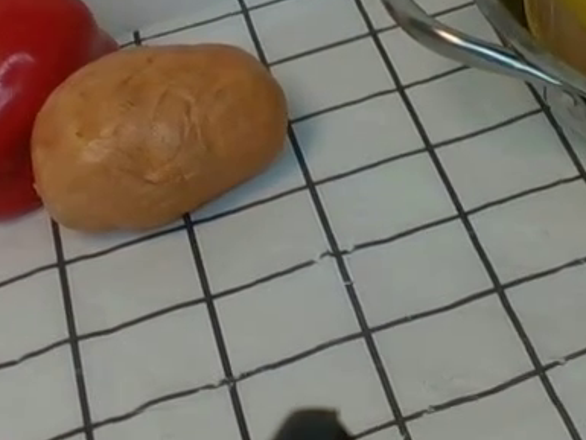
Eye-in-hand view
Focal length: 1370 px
The depth of the surface at (524, 29) is 17.3 inches.
The depth of the surface at (466, 84) is 20.9 inches.
The depth of the surface at (350, 308) is 18.2 inches.
The depth of the surface at (477, 89) is 20.8 inches.
The depth of the surface at (554, 54) is 18.7 inches.
